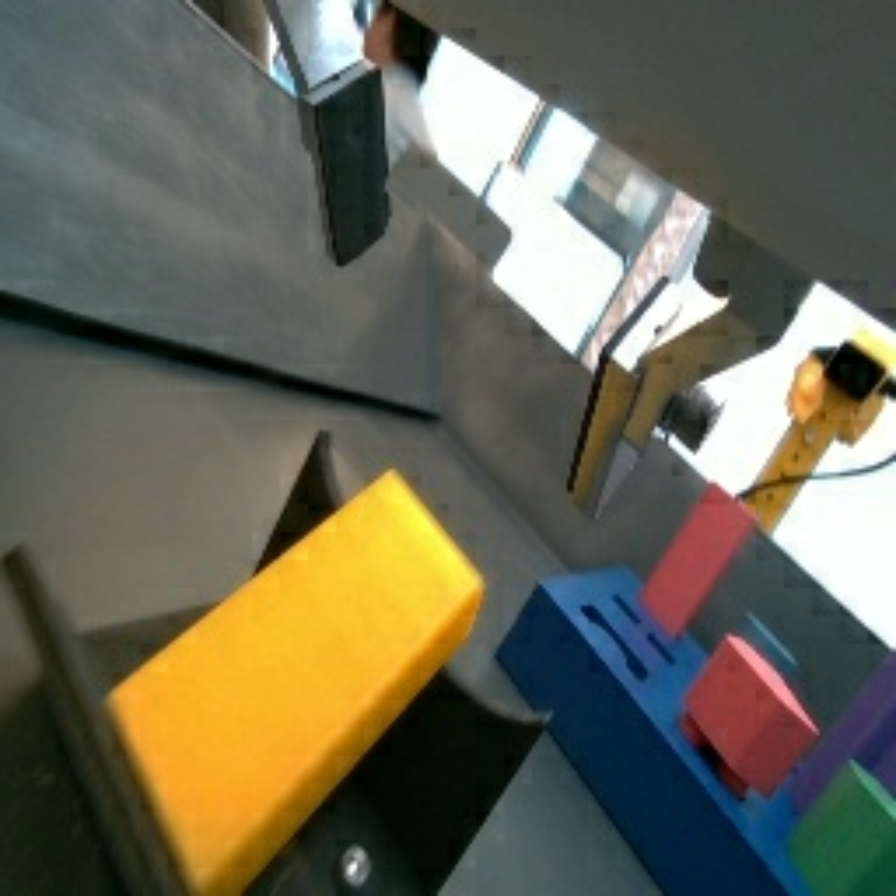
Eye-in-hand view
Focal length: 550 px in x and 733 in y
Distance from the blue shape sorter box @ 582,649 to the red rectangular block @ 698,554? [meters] Estimated: 0.180 m.
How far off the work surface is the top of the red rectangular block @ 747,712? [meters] Its top is 0.100 m up.
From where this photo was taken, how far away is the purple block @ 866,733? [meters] 0.332 m or so.
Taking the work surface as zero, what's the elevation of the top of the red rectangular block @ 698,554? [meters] Its top is 0.142 m up.
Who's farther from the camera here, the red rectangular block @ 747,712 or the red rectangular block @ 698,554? The farther one is the red rectangular block @ 698,554.
